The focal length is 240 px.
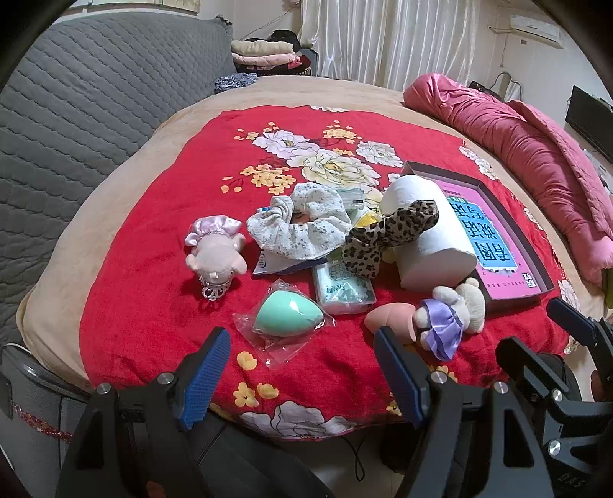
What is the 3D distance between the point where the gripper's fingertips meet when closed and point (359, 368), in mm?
101

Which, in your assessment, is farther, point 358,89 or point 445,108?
point 358,89

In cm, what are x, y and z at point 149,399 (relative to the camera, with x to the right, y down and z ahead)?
(-5.2, 4.5, 5.8)

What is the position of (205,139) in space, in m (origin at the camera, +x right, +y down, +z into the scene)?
(-0.241, -0.315, 0.477)

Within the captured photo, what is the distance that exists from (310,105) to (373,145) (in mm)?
384

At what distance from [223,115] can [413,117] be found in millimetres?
800

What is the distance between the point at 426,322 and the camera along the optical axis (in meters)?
0.19

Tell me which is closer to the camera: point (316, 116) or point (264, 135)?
point (264, 135)

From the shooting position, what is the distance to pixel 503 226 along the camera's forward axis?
35.9cm

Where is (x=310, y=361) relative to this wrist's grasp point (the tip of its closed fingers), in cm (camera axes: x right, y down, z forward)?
(0.5, 4.8, 6.8)

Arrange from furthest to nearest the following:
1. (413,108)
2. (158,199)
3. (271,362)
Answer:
(413,108)
(158,199)
(271,362)

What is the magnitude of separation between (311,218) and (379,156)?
1.129ft

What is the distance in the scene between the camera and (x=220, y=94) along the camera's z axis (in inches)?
34.90

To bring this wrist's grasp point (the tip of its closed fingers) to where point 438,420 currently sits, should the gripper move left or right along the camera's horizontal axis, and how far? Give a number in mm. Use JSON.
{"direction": "right", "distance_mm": 41}

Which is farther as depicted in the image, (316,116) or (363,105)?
(363,105)

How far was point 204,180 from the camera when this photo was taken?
359mm

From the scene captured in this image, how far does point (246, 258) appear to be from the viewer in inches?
10.32

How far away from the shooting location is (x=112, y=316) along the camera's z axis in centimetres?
19.3

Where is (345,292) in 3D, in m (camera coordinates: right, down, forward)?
(0.039, 0.024, 0.221)

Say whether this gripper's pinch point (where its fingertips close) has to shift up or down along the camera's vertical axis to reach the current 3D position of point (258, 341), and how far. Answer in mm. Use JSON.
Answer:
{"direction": "down", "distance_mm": 32}

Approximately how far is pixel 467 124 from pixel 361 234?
3.613ft

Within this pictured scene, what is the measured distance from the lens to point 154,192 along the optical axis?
0.33 metres

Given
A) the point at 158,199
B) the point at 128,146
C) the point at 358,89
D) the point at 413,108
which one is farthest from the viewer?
the point at 358,89

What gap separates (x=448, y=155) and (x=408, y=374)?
721mm

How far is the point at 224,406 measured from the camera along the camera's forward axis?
0.590 ft

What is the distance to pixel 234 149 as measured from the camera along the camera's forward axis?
17.28 inches

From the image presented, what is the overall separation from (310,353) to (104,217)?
422 millimetres
